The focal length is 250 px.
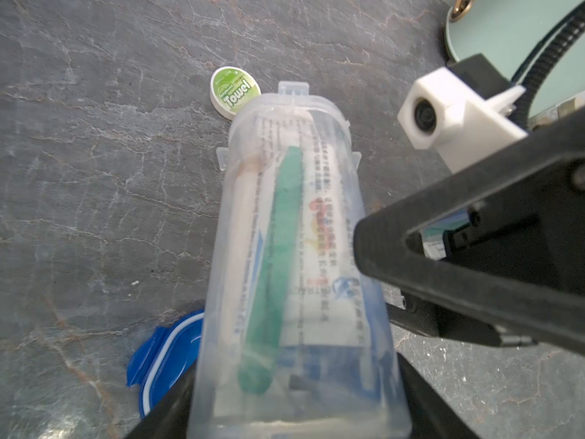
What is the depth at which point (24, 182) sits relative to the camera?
0.158m

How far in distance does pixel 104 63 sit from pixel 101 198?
101mm

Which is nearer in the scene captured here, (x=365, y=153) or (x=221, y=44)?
(x=221, y=44)

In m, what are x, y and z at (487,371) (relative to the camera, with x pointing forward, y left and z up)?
(0.298, -0.241, -0.176)

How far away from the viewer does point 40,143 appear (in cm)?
16.5

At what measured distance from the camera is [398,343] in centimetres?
25.1

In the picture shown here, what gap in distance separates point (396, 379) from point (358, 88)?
314 millimetres

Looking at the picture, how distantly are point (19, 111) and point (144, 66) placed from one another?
86 mm

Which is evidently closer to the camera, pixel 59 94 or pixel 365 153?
pixel 59 94

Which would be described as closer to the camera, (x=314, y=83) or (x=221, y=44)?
(x=221, y=44)

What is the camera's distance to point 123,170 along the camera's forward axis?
0.182m

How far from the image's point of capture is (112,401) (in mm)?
153

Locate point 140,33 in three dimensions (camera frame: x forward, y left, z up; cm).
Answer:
(20.8, 12.6, 14.5)

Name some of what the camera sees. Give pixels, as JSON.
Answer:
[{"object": "clear jar", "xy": [290, 170]}]

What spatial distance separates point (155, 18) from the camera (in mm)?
216

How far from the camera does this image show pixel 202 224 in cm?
19.7

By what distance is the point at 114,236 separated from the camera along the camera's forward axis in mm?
171

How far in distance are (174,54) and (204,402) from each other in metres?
0.248
